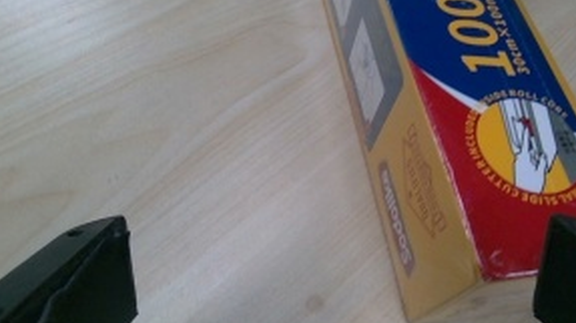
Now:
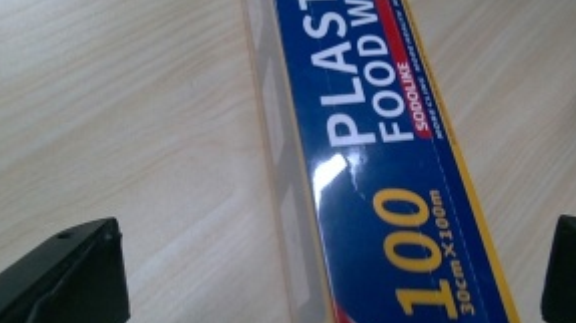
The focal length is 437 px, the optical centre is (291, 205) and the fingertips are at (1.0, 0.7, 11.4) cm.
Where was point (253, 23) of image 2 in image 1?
out of view
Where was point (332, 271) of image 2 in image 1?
[404, 38]
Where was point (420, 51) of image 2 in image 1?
out of view
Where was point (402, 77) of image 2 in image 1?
out of view
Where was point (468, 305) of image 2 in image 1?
[524, 68]
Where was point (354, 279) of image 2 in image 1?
[424, 45]
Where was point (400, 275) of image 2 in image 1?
[463, 47]
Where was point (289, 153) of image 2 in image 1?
out of view
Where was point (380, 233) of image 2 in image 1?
[444, 21]
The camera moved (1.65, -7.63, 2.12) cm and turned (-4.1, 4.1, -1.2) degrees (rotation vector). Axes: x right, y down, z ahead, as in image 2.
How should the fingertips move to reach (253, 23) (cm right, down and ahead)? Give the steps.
In image 1: out of view, so can't triangulate
Depth by eye: about 18.7 cm
Right of the camera = (x - centre x) * depth / focal length = (253 - 291) * 18.7 / 437 = -1.6 cm
Down from the camera = (y - centre y) * depth / focal length = (23 - 205) * 18.7 / 437 = -7.8 cm
From the fingertips = (right, down, depth) - fingertips = (-1.6, -7.8, 18.7) - (1.0, 0.7, 11.4) = (-2.6, -8.5, 7.3) cm
Would closing now pinch that exact spot? no
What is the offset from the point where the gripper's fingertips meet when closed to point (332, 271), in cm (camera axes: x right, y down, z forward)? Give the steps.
In image 1: (404, 38)
Lens distortion: small
Without the rotation = (404, 38) rotated by (4.1, -4.1, 1.2) degrees = (378, 6)
Parallax in y = 6 - 271 = -265 px
Pixels from centre = 6 - 205 = -199 px
Depth = (focal length * move down - pixels from centre * move ahead) / parallax = (437 * (-7.63) - (-199) * 2.12) / (-265) = (-3334.31 - (-421.88)) / (-265) = -2912.43 / (-265) = 11.0 cm
Right of the camera = (x - centre x) * depth / focal length = (332 - 291) * 11.0 / 437 = 1.0 cm
Down from the camera = (y - centre y) * depth / focal length = (271 - 205) * 11.0 / 437 = 1.7 cm
From the fingertips = (right, down, depth) - fingertips = (1.0, 1.7, 11.0) - (1.0, 0.7, 11.4) = (0.0, 1.0, -0.4) cm
Would closing now pinch that exact spot? yes
